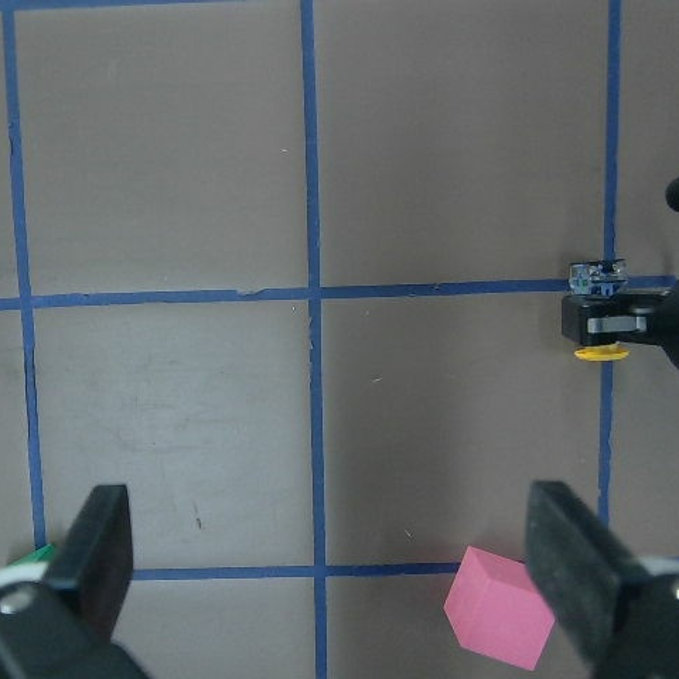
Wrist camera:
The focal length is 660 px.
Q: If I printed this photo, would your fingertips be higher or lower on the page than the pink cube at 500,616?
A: In the photo, the fingertips appear higher than the pink cube at 500,616.
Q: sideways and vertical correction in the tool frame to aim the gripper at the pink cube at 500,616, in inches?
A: Move the gripper 5.8 in to the right and 9.4 in down.
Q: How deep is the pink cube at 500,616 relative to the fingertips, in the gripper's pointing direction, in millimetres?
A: About 303 mm, forward only.
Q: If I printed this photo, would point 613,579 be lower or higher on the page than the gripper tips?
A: Point 613,579 is lower in the photo.
